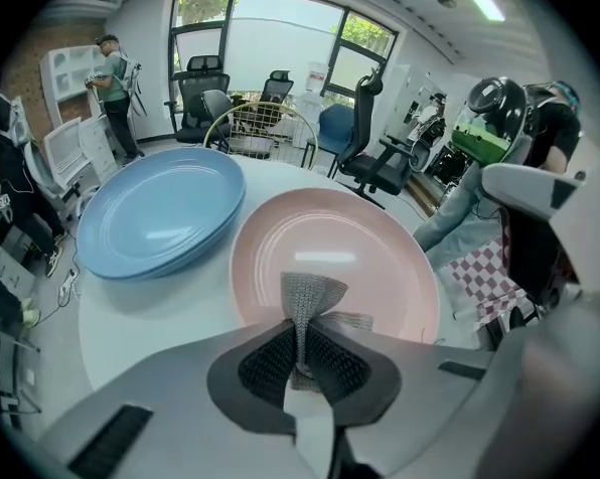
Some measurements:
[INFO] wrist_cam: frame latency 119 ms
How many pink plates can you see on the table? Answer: One
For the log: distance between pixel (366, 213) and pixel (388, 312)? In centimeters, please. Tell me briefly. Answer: About 14.8 cm, straight-line.
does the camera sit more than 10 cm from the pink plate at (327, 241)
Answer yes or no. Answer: yes
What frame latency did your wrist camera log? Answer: 119 ms
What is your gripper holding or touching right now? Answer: My gripper is pinching a piece of grey, textured cloth.
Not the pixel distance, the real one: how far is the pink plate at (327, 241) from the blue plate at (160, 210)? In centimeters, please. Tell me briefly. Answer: Roughly 24.3 cm.
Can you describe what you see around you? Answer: I'm looking over a round white table with blue and pink plates on it, and my gripper is in the foreground. Behind the table is a bright room with office chairs, large windows and a wire basket. A few people are standing around the room.
